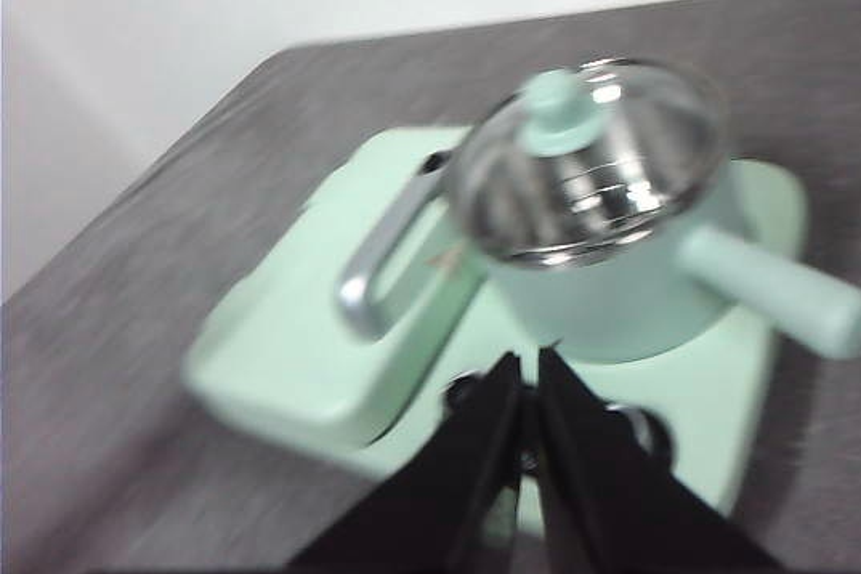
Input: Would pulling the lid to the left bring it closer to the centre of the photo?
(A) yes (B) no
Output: A
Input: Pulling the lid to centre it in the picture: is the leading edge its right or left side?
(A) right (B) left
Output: B
